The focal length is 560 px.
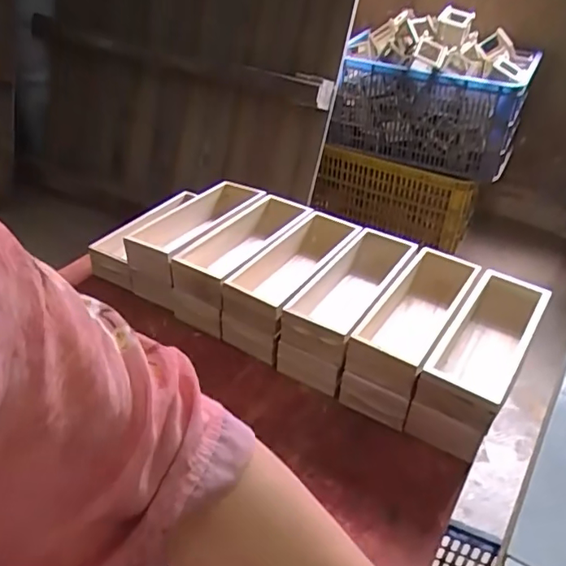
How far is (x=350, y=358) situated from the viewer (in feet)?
2.59

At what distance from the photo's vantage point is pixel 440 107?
5.610 feet

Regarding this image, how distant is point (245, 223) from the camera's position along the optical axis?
106.4 cm

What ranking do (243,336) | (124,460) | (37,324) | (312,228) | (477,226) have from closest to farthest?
(37,324) → (124,460) → (243,336) → (312,228) → (477,226)

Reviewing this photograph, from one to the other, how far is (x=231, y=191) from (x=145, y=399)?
0.95 m

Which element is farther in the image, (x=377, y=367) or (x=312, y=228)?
(x=312, y=228)

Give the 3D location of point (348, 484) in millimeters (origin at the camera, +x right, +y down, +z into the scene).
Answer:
(89, 273, 757)

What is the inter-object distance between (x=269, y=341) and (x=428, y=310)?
265 mm

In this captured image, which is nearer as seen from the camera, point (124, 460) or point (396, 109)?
point (124, 460)

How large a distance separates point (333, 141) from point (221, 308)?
1.26 m

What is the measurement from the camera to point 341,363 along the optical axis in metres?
0.80

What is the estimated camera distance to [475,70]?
1683 millimetres

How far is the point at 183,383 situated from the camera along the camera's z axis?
0.30 meters

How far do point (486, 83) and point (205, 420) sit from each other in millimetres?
1630

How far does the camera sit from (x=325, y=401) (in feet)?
2.76

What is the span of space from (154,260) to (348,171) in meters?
1.21

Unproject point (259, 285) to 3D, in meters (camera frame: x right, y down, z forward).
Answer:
(-0.042, 0.004, 0.971)

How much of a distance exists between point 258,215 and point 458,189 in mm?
1003

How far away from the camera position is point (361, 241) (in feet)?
3.28

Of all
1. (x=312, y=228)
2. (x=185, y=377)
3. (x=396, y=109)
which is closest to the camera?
(x=185, y=377)

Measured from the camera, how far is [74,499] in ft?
0.80

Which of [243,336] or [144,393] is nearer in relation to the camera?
[144,393]

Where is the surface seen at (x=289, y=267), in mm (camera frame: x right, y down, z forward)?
(12, -27, 1006)
